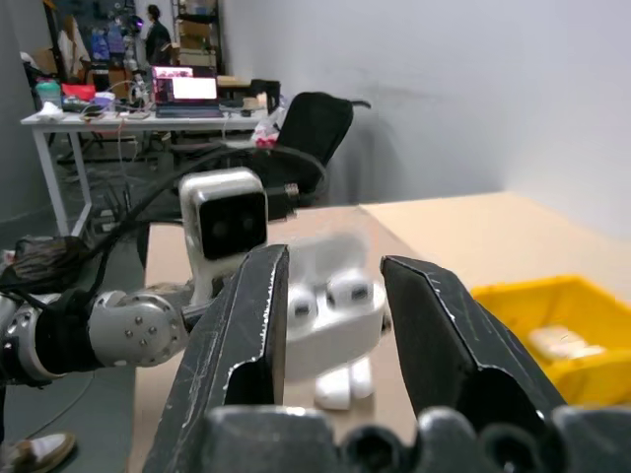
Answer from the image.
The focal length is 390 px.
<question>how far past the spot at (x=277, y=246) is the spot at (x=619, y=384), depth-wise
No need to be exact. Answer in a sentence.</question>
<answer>Along the optical axis, the spot at (x=619, y=384) is offset behind the spot at (x=277, y=246) by 9 inches.</answer>
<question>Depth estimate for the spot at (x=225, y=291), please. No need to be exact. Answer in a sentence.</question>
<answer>From the lens, the spot at (x=225, y=291) is about 3 inches away.</answer>
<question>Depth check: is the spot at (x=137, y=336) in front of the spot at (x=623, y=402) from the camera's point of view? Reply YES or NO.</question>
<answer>YES.</answer>
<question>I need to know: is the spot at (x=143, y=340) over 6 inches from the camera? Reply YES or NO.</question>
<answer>YES.</answer>
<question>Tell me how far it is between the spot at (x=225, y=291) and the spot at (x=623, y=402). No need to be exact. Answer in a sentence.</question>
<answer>The distance of the spot at (x=225, y=291) from the spot at (x=623, y=402) is about 16 inches.</answer>
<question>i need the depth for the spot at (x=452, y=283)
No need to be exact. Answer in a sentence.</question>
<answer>In camera coordinates, the spot at (x=452, y=283) has a depth of 3 inches.</answer>
